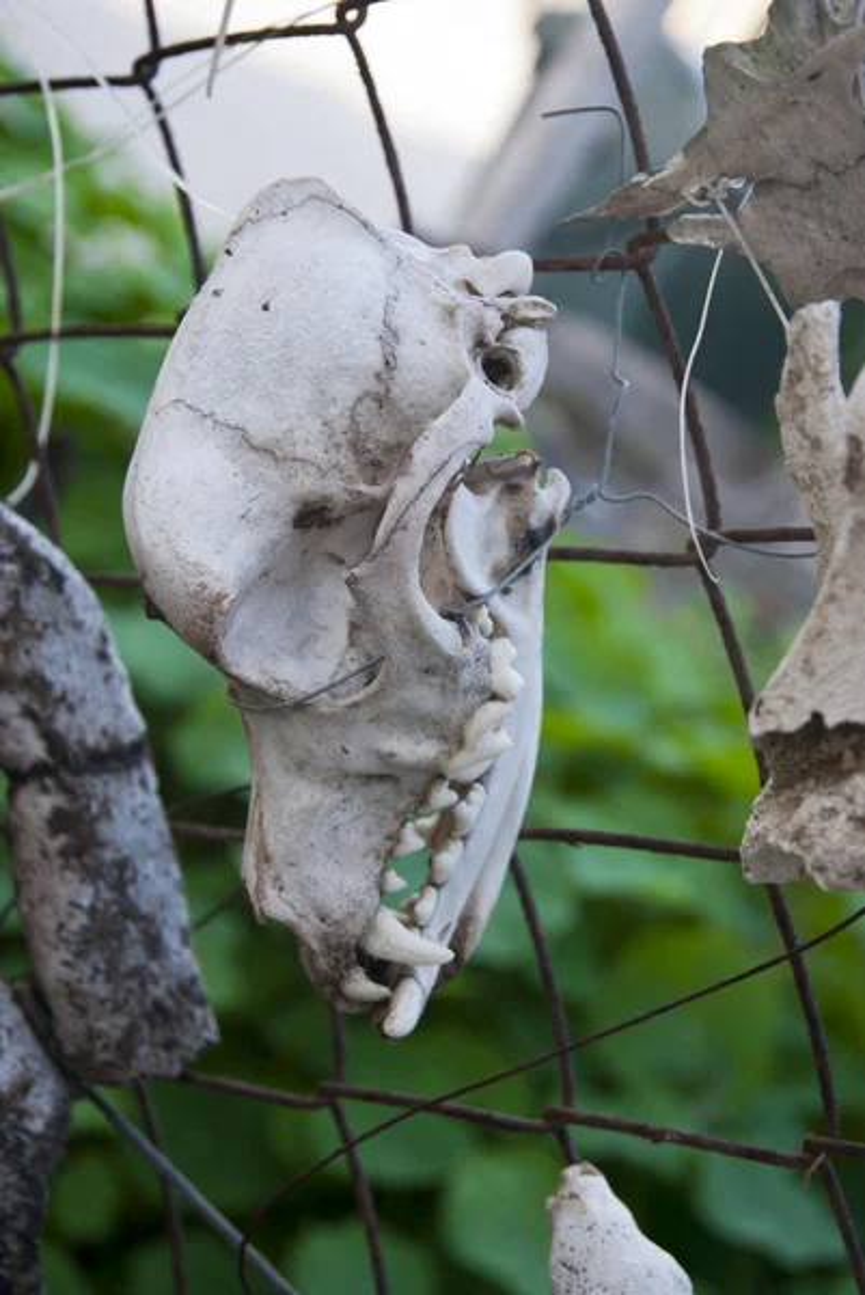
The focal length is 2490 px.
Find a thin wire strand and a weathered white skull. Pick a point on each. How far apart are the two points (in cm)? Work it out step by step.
Thin wire strand: pixel (684, 426), depth ≈ 37.6 cm
Weathered white skull: pixel (359, 568), depth ≈ 34.3 cm
Difference in the image plane ≈ 5.3 cm
Depth difference = 37.6 - 34.3 = 3.3 cm
Distance = sqrt(difference in the image plane^2 + depth difference^2) = sqrt(5.3^2 + 3.3^2) = 6.2 cm
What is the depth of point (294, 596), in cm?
35.4
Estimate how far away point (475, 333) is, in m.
0.353
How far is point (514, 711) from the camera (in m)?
0.361
